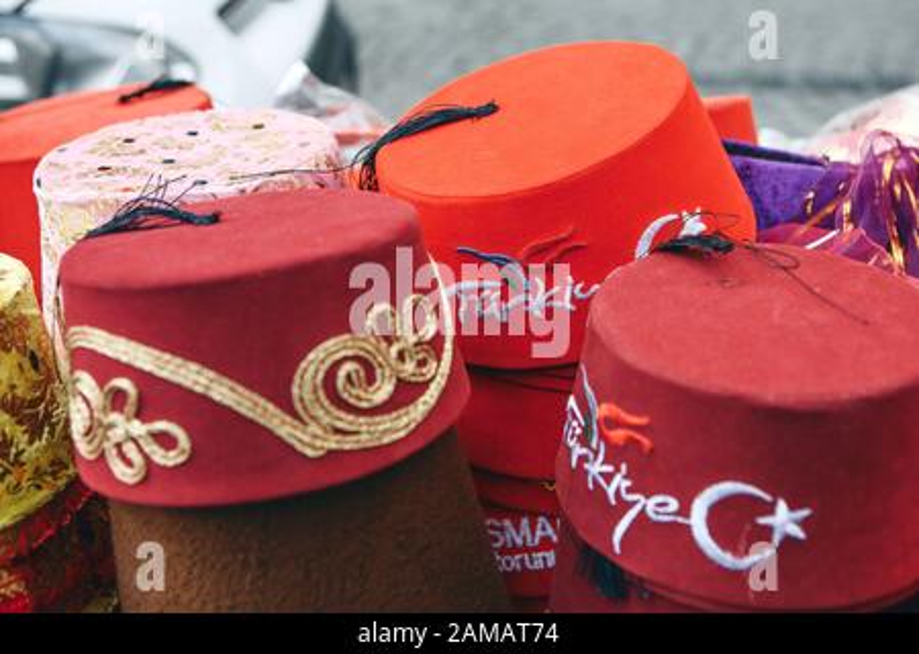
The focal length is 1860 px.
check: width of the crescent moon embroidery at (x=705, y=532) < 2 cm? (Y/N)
N.

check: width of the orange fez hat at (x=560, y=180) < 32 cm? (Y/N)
Y.

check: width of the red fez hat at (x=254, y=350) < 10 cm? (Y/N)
N.

